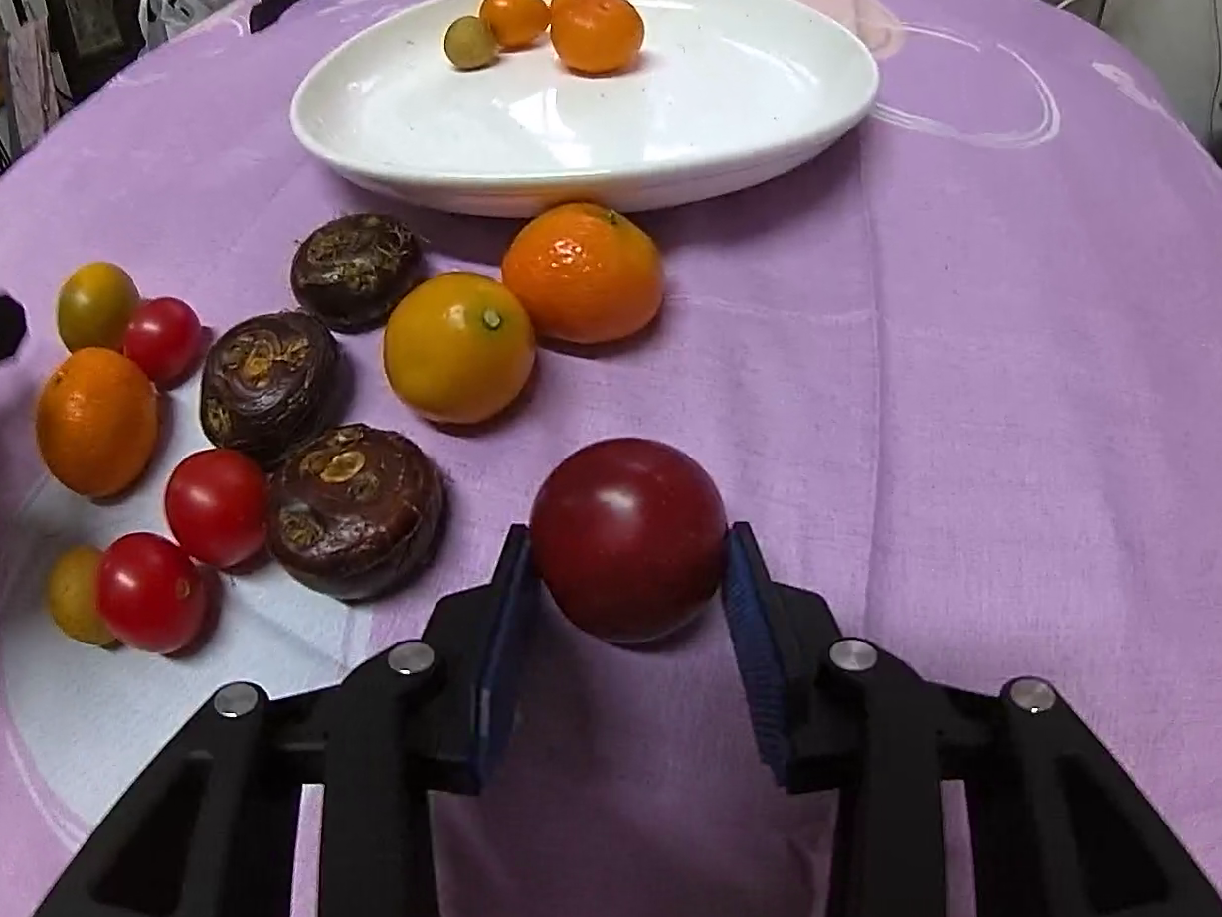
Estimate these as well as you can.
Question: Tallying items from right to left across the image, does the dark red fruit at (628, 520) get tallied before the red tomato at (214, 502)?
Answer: yes

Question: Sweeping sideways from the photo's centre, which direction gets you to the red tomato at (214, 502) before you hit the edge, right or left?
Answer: left

